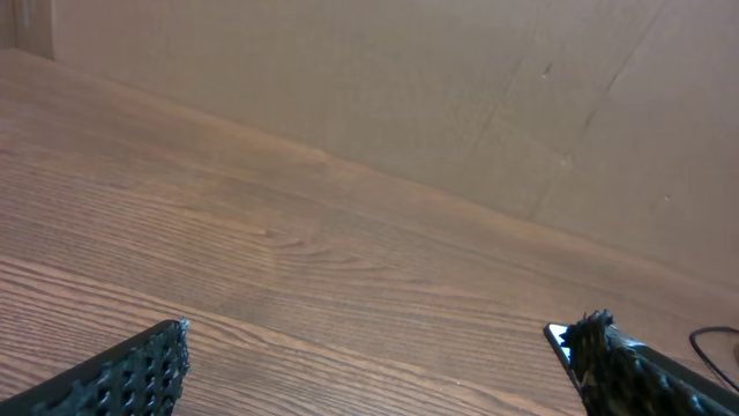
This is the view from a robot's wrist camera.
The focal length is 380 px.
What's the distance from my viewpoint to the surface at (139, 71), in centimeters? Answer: Roughly 57 cm.
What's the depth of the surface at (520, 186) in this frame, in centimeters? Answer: Roughly 64 cm.
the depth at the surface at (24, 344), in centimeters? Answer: Roughly 23 cm.
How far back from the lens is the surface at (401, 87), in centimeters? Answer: Roughly 57 cm.
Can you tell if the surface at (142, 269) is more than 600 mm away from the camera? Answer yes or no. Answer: No.
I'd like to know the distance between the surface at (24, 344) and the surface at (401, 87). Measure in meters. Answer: Roughly 0.50 m.
